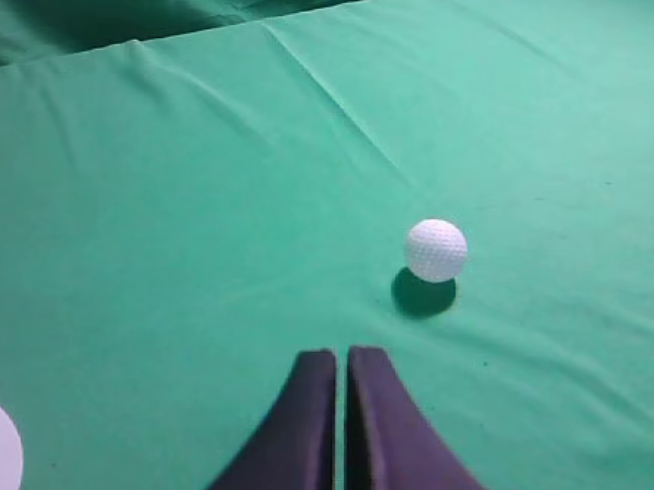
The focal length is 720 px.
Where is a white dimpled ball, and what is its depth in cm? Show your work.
Position in the image: (435, 246)
Opposite edges: (435, 219), (435, 281)
Apparent size = 281 - 219 = 62 px
Physical size: about 3.8 cm
Distance from the camera = focal length * physical size / apparent size = 720 * 3.8 / 62 = 44.1 cm
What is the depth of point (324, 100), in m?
0.632
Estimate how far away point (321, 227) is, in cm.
50.3
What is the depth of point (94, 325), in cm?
42.9
